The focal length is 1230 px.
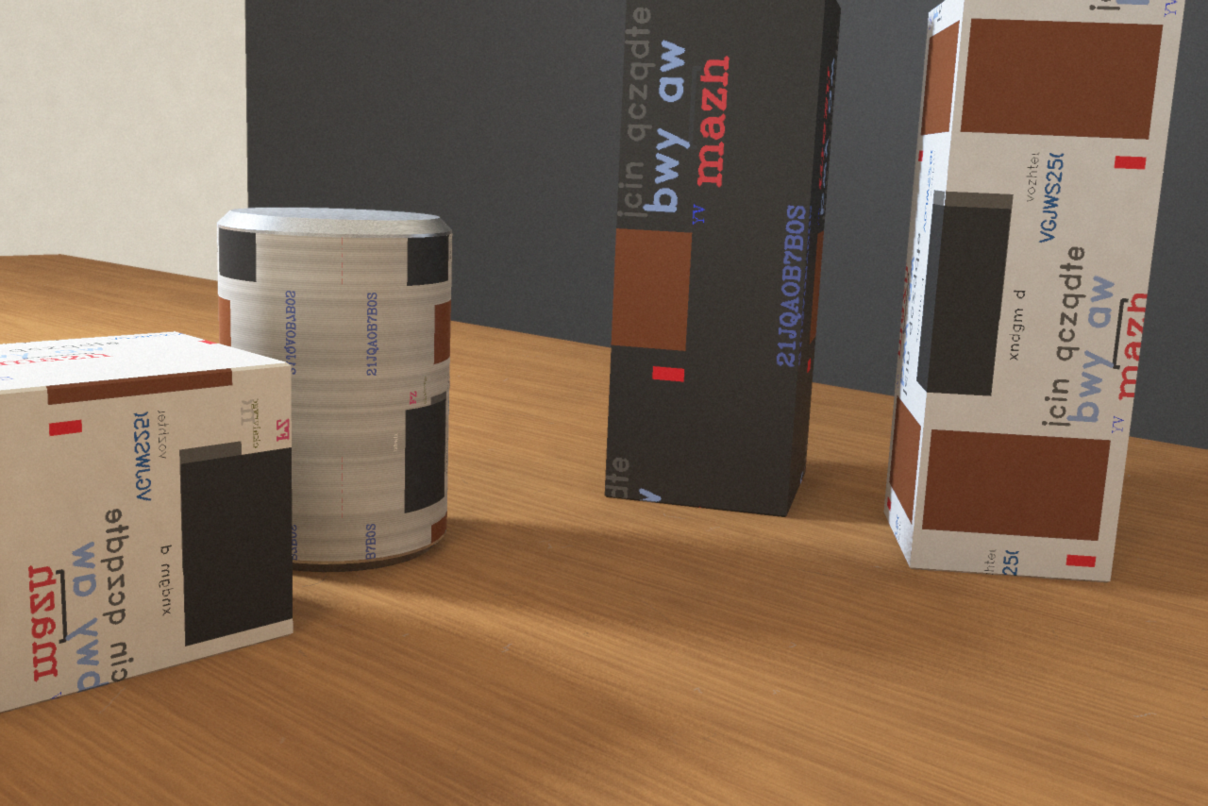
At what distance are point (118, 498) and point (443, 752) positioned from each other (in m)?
0.10

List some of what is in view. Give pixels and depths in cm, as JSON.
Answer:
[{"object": "box", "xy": [1028, 281], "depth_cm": 39.3}]

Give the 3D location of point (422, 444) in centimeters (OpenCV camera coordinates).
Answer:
(-5.8, 1.3, 39.3)

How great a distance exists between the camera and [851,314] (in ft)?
3.36

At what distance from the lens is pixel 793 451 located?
47.1cm

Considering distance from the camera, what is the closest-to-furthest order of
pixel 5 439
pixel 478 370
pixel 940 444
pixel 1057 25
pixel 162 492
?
pixel 5 439 < pixel 162 492 < pixel 1057 25 < pixel 940 444 < pixel 478 370

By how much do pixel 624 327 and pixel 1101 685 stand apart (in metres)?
0.22

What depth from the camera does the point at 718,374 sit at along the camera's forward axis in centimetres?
46.5

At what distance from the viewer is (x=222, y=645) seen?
0.32m

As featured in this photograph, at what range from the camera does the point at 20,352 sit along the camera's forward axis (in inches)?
12.56

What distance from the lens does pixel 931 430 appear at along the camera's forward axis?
1.328 ft

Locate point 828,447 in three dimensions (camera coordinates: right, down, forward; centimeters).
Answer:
(10.7, 2.1, 58.9)

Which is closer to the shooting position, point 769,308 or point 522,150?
point 769,308

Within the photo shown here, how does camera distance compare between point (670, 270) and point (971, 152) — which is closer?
point (971, 152)

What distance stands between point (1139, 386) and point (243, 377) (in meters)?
0.74

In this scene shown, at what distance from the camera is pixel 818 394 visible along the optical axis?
0.72 m

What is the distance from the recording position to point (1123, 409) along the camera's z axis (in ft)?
1.30

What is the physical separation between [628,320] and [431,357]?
0.10 metres
